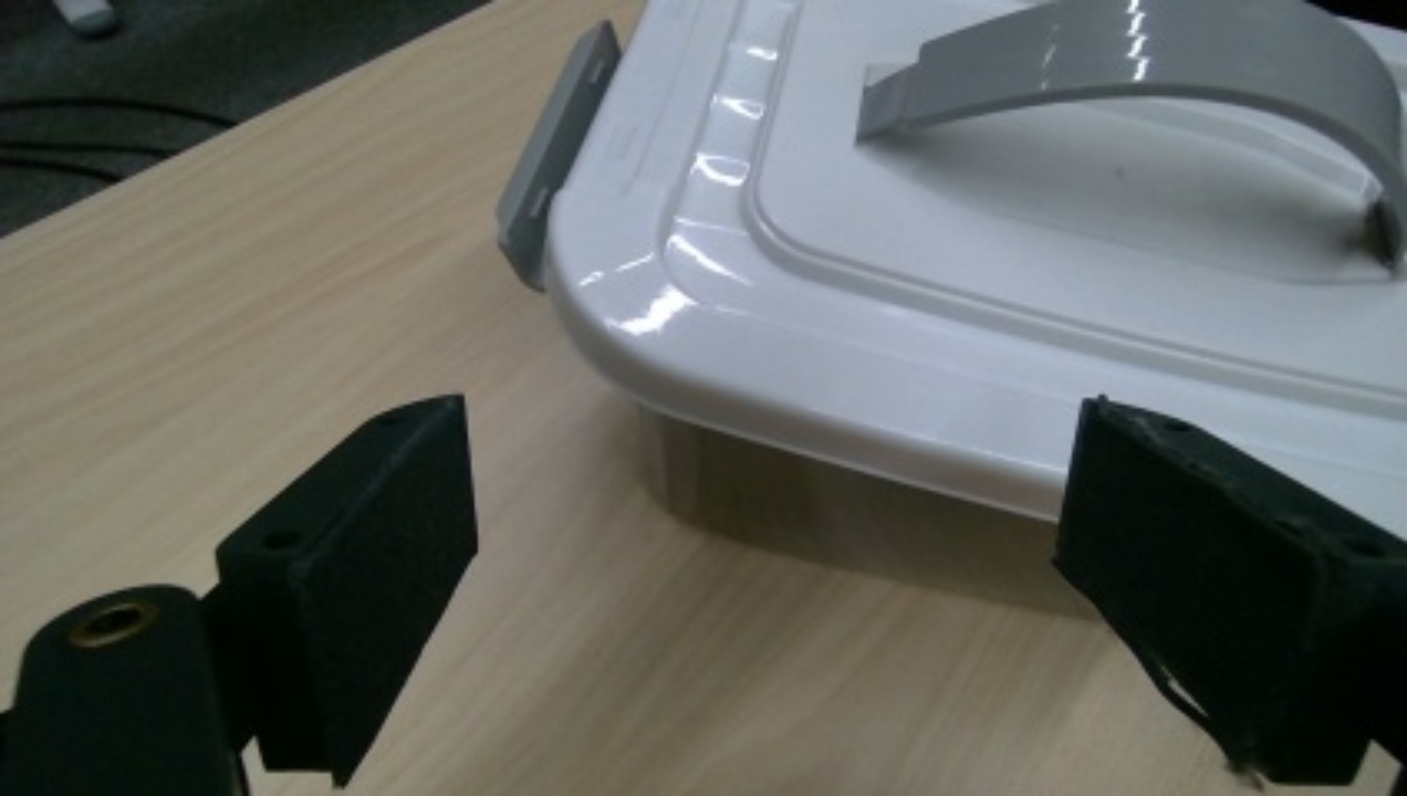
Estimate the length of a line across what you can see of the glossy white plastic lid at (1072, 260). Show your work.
Actual size ≈ 18.9 cm
Edge pixels: (548, 237), (1390, 275)
Size in pixels = √((1390 − 548)² + (275 − 237)²) = 843 px
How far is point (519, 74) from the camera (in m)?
0.362
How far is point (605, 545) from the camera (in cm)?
24.7
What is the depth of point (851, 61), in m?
0.177
